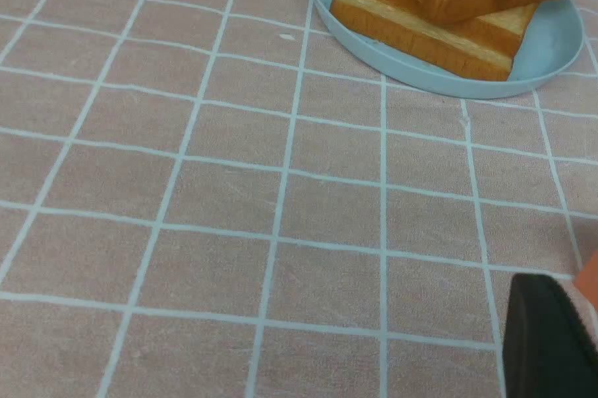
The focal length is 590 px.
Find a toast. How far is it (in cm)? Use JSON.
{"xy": [385, 23], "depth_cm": 36.4}
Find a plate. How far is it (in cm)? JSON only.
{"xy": [552, 44], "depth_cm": 41.9}
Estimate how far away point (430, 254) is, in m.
0.281
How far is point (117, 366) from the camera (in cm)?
21.3
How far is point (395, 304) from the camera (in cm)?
25.7
